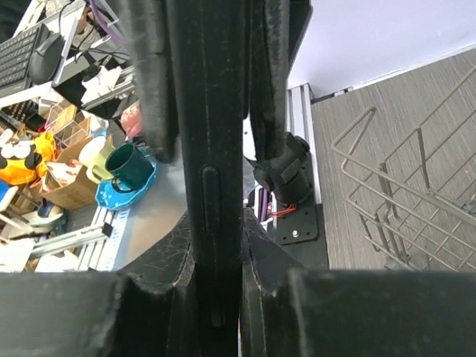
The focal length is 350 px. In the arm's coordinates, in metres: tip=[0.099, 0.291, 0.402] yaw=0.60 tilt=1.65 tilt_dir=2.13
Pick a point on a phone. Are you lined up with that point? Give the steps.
Phone: pixel (216, 135)
Going straight down, the gripper lands: below the picture
Gap right in the picture ≈ 0.035 m
Gap up in the picture ≈ -0.041 m, ignoring height (the point only appears above the landing spot because of the viewpoint)
Picture right, in the arm's axes = (cos(yaw), sin(yaw)) = (cos(0.60), sin(0.60)) = (0.825, 0.565)
Picture up, in the arm's axes = (-sin(yaw), cos(yaw)) = (-0.565, 0.825)
Move = gap right × picture right + gap up × picture up = 0.035 × (0.825, 0.565) + (-0.041) × (-0.565, 0.825) = (0.052, -0.014) m
New position = tip + move = (0.099, 0.291) + (0.052, -0.014) = (0.151, 0.277) m
Length of the move = √(0.052² + (-0.014)²) = 0.054 m
Lined up (within 0.02 m)? 0.054 ≥ 0.02, so no
